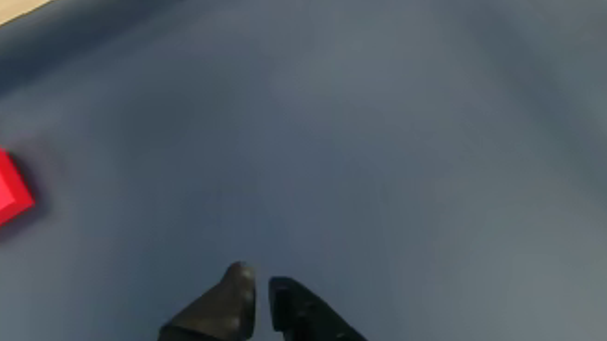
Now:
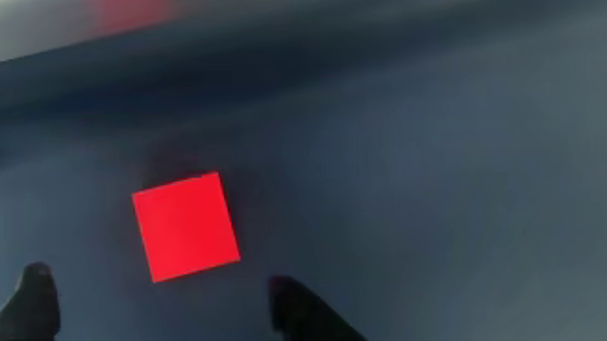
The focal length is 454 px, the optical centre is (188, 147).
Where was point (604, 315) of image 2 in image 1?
[337, 168]
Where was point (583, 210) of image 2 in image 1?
[301, 96]
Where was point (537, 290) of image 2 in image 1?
[282, 164]
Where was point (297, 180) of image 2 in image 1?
[77, 138]
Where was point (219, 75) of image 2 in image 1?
out of view
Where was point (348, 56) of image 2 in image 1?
[96, 33]
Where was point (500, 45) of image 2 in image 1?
out of view
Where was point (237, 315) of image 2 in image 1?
[54, 258]
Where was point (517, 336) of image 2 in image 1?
[276, 203]
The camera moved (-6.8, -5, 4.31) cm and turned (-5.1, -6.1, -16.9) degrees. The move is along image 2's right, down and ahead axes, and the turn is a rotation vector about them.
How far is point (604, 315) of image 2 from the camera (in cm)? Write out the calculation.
Same point in image 1: (337, 168)
Lens distortion: small
With the camera's turn undone = (337, 168) rotated by (5.1, 6.1, 16.9) degrees = (384, 179)
Disparity in x = 384 - 604 = -220 px
Pixels from centre = 384 - 188 = 196 px
Depth = (focal length * move right - pixels from centre * move ahead) / disparity = (454 * (-6.8) - 196 * 4.31) / (-220) = (-3087.2 - 844.76) / (-220) = -3931.96 / (-220) = 17.9 cm
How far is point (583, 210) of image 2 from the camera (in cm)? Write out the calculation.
Same point in image 1: (301, 96)
Lens distortion: small
With the camera's turn undone = (301, 96) rotated by (5.1, 6.1, 16.9) degrees = (371, 97)
Disparity in x = 371 - 583 = -212 px
Pixels from centre = 371 - 188 = 183 px
Depth = (focal length * move right - pixels from centre * move ahead) / disparity = (454 * (-6.8) - 183 * 4.31) / (-212) = (-3087.2 - 788.73) / (-212) = -3875.93 / (-212) = 18.3 cm
